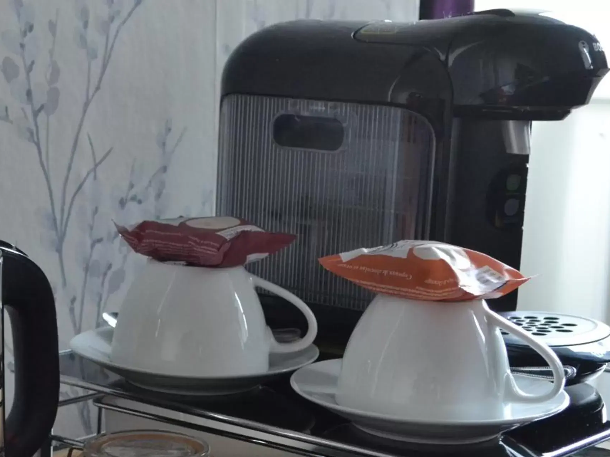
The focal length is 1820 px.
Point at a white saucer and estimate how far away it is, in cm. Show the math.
Position in the image: (426, 429)
Opposite edges: (296, 390), (563, 408)
Size in pixels = sqrt((563 - 296)^2 + (408 - 390)^2) = 268 px
Actual size: about 15.2 cm
Distance from the camera = focal length * actual size / size in pixels = 1820 * 15.2 / 268 = 103.2 cm
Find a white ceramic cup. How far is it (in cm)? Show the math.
Position in the image: (435, 363)
Opposite edges: (345, 356), (561, 369)
Size in pixels = sqrt((561 - 345)^2 + (369 - 356)^2) = 216 px
Actual size: about 12.2 cm
Distance from the camera = focal length * actual size / size in pixels = 1820 * 12.2 / 216 = 102.8 cm
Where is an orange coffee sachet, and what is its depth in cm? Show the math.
Position in the image: (425, 272)
Opposite edges: (318, 259), (528, 279)
Size in pixels = sqrt((528 - 318)^2 + (279 - 259)^2) = 211 px
Actual size: about 11.9 cm
Distance from the camera = focal length * actual size / size in pixels = 1820 * 11.9 / 211 = 102.6 cm
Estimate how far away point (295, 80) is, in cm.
127.2
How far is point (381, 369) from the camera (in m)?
1.03
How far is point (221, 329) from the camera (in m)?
1.10
